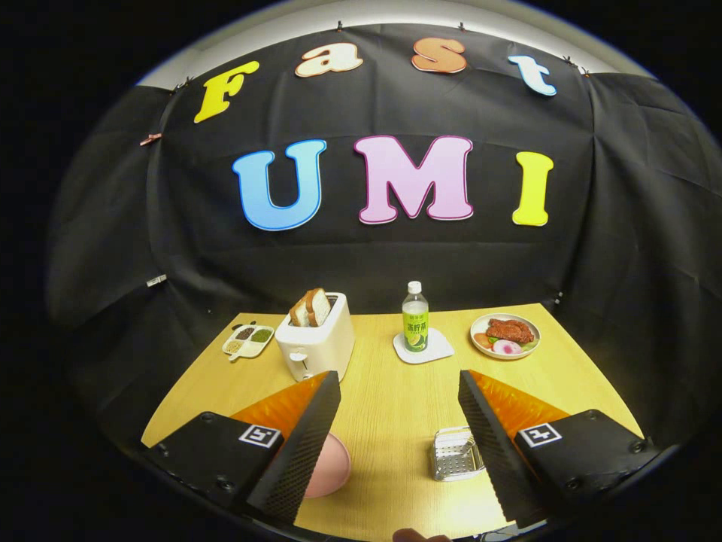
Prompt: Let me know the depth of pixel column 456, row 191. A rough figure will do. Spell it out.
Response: sixty-nine centimetres

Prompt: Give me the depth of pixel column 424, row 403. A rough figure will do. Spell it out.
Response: forty-two centimetres

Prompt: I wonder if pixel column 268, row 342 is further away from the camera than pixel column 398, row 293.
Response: nope

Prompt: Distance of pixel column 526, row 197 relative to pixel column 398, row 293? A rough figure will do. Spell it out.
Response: sixty centimetres

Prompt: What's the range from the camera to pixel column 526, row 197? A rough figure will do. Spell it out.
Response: sixty-seven centimetres

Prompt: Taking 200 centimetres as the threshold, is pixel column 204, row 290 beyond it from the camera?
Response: nope

